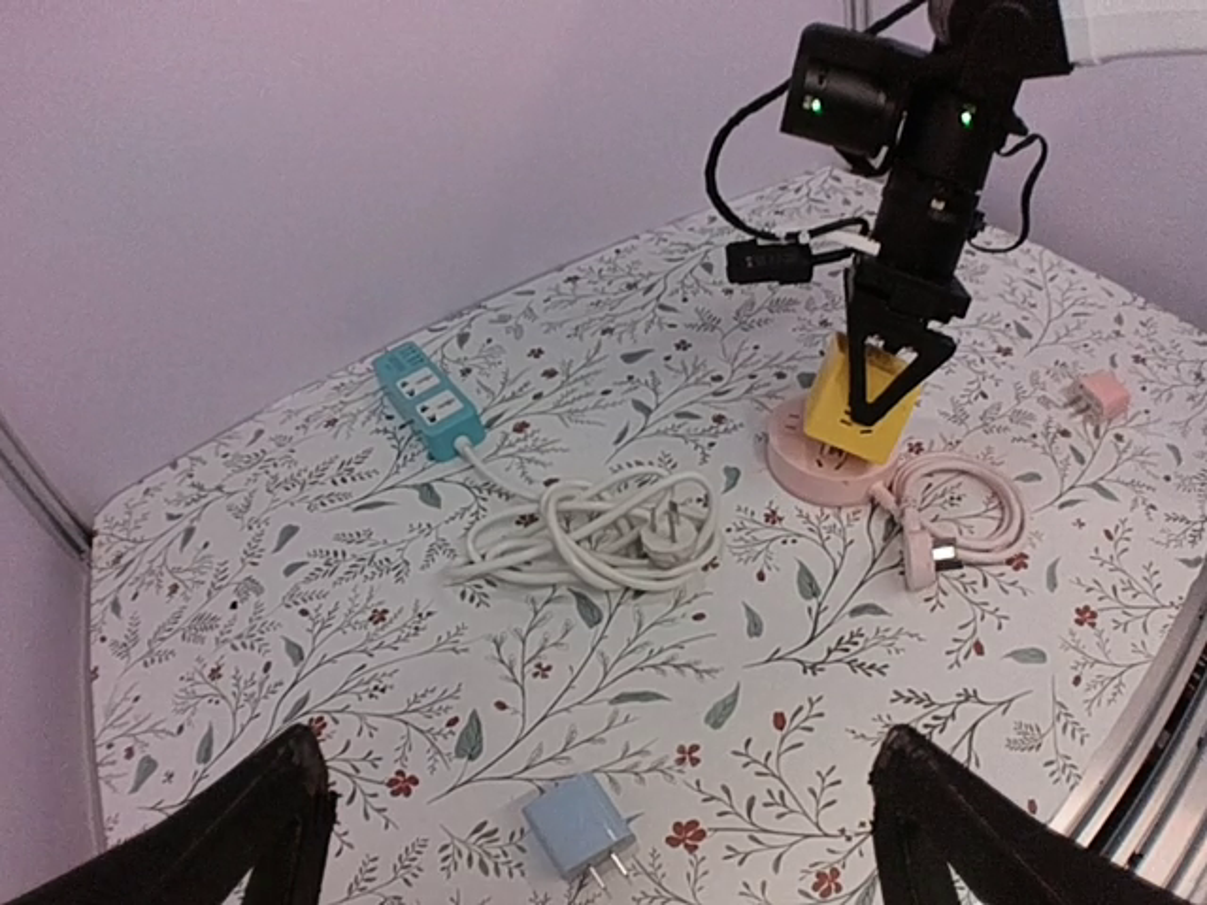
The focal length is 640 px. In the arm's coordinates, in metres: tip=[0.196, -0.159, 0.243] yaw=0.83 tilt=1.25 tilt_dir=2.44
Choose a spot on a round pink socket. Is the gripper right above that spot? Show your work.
Round pink socket: at (823, 476)
Going straight down, the gripper lands: below the image
Gap right in the image ≈ 0.124 m
Gap up in the image ≈ 0.257 m
Image right, in the arm's axes = (cos(yaw), sin(yaw)) = (cos(0.83), sin(0.83)) = (0.675, 0.738)
Image up, in the arm's axes = (-sin(yaw), cos(yaw)) = (-0.738, 0.675)
Move = gap right × image right + gap up × image up = 0.124 × (0.675, 0.738) + 0.257 × (-0.738, 0.675) = (-0.106, 0.265) m
Target = tip + move = (0.196, -0.159) + (-0.106, 0.265) = (0.090, 0.106) m
Length of the move = √((-0.106)² + 0.265²) = 0.285 m
Lined up (within 0.02 m)? 0.285 ≥ 0.02, so no
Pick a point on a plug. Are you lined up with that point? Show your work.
Plug: at (576, 821)
Going straight down, the gripper lands: below the image
Gap right in the image ≈ -0.040 m
Gap up in the image ≈ 0.044 m
Image right, in the arm's axes = (cos(yaw), sin(yaw)) = (cos(0.83), sin(0.83)) = (0.675, 0.738)
Image up, in the arm's axes = (-sin(yaw), cos(yaw)) = (-0.738, 0.675)
Move = gap right × image right + gap up × image up = -0.040 × (0.675, 0.738) + 0.044 × (-0.738, 0.675) = (-0.059, 0.000) m
Target = tip + move = (0.196, -0.159) + (-0.059, 0.000) = (0.137, -0.159) m
Length of the move = √((-0.059)² + 0.000²) = 0.059 m
Lined up (within 0.02 m)? 0.059 ≥ 0.02, so no
